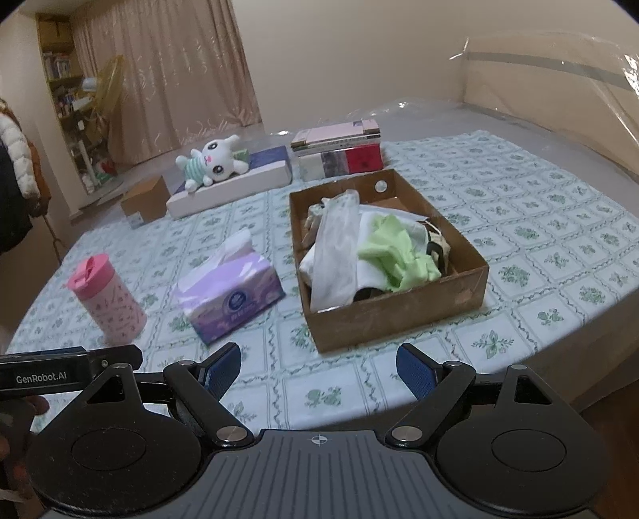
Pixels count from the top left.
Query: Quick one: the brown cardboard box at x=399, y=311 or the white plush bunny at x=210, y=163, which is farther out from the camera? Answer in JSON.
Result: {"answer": "white plush bunny"}
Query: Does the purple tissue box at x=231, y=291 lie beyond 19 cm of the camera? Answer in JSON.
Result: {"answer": true}
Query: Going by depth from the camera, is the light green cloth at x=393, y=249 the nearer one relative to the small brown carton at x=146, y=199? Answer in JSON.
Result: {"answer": true}
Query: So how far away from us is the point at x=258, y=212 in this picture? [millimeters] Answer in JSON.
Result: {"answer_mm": 669}
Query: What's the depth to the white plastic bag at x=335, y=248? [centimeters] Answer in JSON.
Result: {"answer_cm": 33.9}
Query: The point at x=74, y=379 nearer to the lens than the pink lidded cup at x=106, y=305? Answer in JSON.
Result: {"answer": true}
